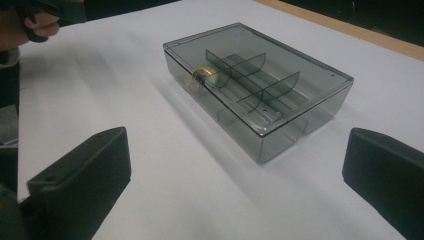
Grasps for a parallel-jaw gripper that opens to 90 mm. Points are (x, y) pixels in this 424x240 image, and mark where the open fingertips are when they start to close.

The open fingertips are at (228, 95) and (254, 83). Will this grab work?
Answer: Yes

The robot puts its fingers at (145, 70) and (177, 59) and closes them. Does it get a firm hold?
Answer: No

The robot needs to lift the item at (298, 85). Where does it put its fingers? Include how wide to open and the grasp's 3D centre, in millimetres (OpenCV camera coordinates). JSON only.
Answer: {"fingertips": [[265, 121], [305, 158]], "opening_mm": 52, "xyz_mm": [66, 17, 201]}

